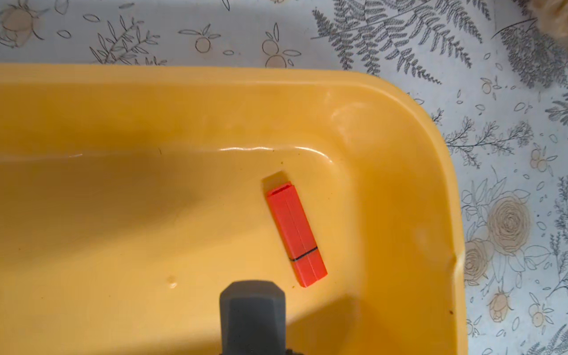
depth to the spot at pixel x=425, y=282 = 15.3 cm.
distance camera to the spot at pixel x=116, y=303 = 13.1 cm.
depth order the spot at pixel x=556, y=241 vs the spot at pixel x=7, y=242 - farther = The spot at pixel x=556, y=241.
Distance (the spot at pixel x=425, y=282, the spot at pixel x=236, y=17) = 15.9 cm.
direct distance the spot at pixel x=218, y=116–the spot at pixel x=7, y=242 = 10.7 cm.
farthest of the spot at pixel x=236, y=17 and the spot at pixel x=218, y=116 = The spot at pixel x=236, y=17.
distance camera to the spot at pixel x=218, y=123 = 13.4 cm.
